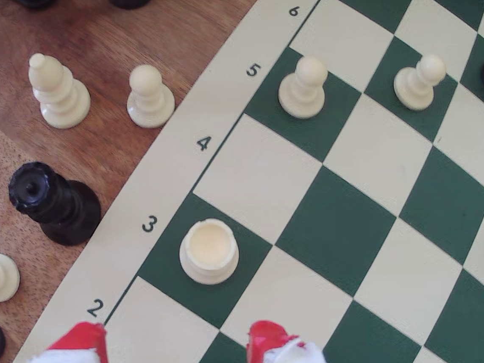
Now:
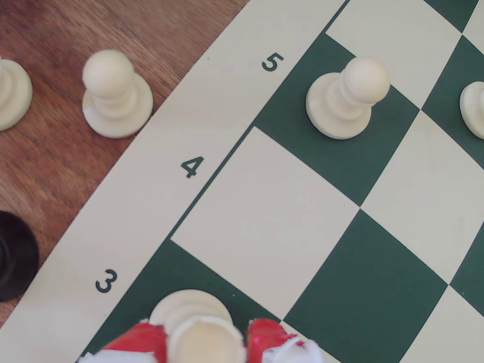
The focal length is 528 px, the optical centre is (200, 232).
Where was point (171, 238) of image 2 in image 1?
[193, 192]
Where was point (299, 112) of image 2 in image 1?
[275, 102]
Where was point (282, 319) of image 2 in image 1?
[273, 244]
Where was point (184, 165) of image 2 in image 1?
[198, 142]
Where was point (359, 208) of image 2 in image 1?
[322, 164]
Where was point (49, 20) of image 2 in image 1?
[97, 51]
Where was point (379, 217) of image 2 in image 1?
[337, 170]
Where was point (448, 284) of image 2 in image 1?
[397, 217]
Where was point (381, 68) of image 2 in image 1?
[319, 61]
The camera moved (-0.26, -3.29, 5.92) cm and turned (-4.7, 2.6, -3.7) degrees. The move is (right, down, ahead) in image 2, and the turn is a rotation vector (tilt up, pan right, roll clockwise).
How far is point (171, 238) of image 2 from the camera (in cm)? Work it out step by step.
Same point in image 1: (193, 192)
Lens distortion: small
With the camera's turn undone = (193, 192) rotated by (4.7, -2.6, 3.7) degrees = (173, 147)
Disparity in y = 147 − 238 = -91 px
Pixels from centre = 147 − 232 = -85 px
Depth = (focal length × move down − pixels from centre × move ahead) / disparity = (528 × (-3.29) − (-85) × 5.92) / (-91) = (-1737.12 − (-503.2)) / (-91) = -1233.92 / (-91) = 13.6 cm
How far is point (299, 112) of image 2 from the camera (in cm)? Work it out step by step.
Same point in image 1: (275, 102)
Lens distortion: too large to triangulate
Estimated depth ≈ 13.5 cm
